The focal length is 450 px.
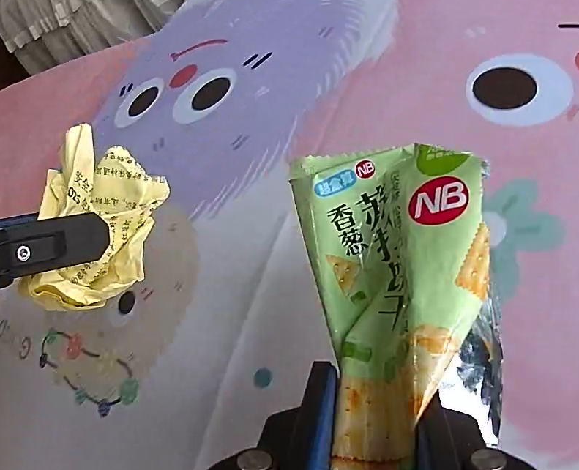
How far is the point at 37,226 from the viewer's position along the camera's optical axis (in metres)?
0.14

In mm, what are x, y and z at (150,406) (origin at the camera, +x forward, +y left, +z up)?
(264, 92, -106)

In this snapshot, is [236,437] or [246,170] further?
[246,170]

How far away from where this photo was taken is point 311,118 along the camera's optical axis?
0.33 meters

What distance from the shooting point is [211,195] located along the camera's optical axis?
33.3 centimetres

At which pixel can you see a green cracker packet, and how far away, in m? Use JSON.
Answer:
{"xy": [400, 261], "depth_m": 0.112}

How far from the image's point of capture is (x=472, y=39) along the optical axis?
0.31 m

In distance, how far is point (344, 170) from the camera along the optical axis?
0.13 m

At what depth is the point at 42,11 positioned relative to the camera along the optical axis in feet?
6.51

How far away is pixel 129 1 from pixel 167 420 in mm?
1992

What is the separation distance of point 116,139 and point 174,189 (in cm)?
15.3

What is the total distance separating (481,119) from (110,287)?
23.5cm

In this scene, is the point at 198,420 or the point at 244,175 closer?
the point at 198,420

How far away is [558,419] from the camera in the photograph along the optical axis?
164 millimetres

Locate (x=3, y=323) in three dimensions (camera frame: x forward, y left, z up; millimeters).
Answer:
(399, 304, -85)

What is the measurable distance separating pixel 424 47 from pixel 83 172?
273 mm

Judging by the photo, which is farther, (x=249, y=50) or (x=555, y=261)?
(x=249, y=50)

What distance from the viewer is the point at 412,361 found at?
3.62 inches
